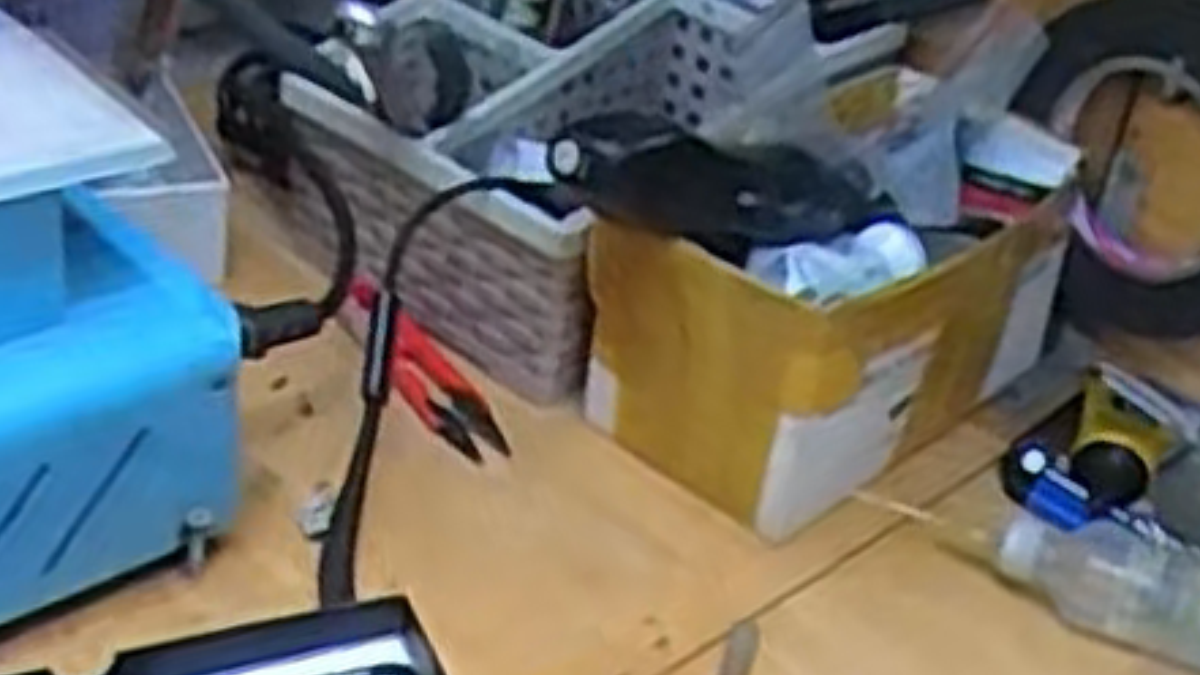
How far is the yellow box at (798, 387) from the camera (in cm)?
64.4
